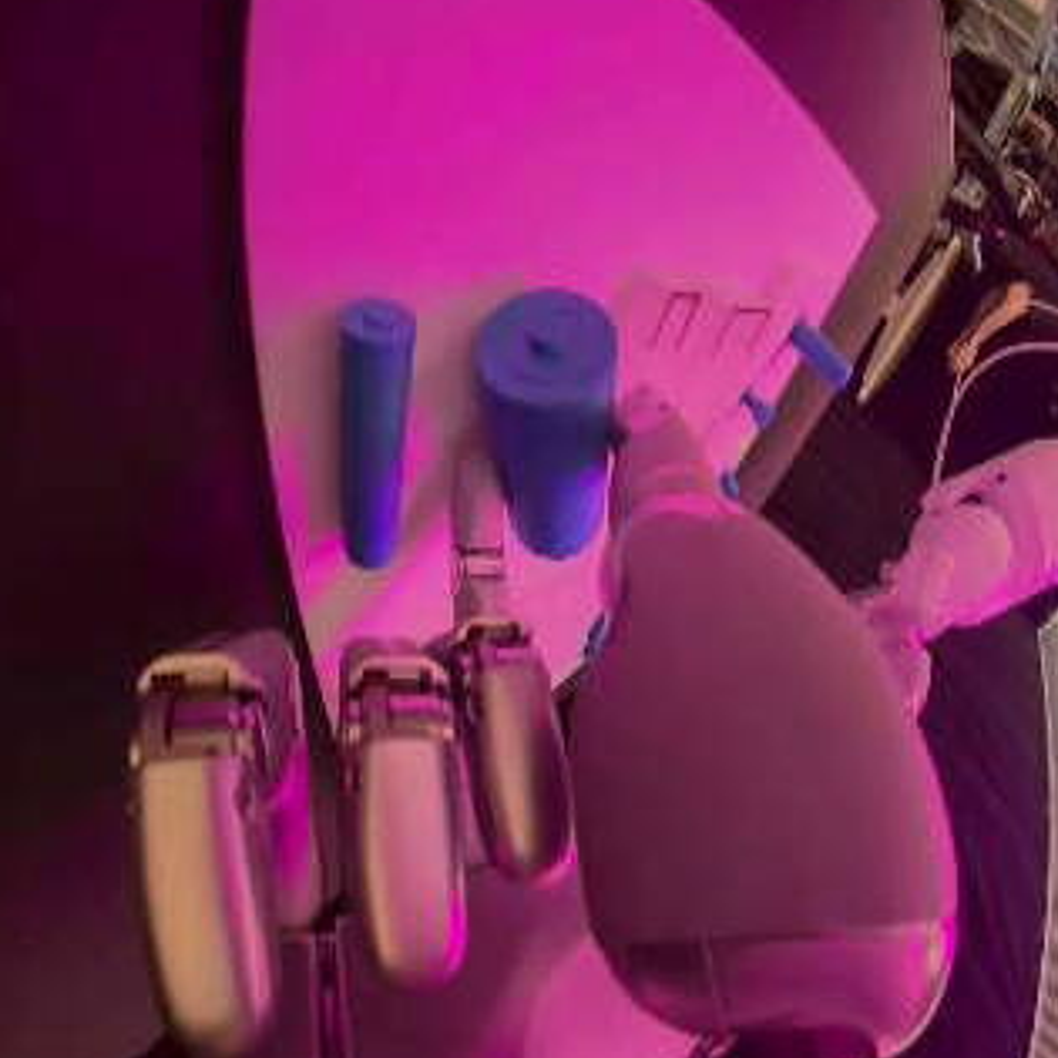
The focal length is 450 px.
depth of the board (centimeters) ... 6
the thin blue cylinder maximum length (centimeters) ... 5
